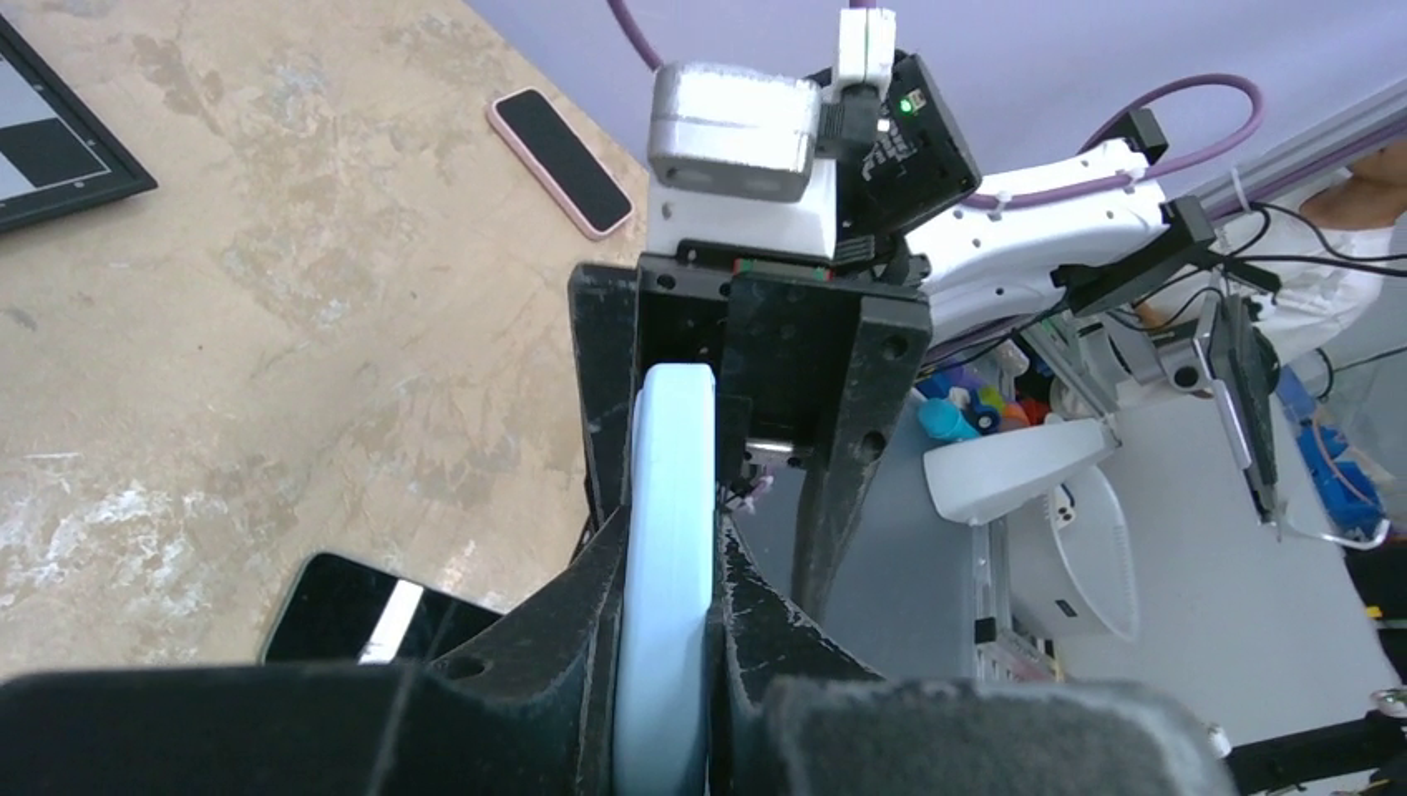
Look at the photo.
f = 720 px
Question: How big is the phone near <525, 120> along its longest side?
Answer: Roughly 15.4cm at its longest.

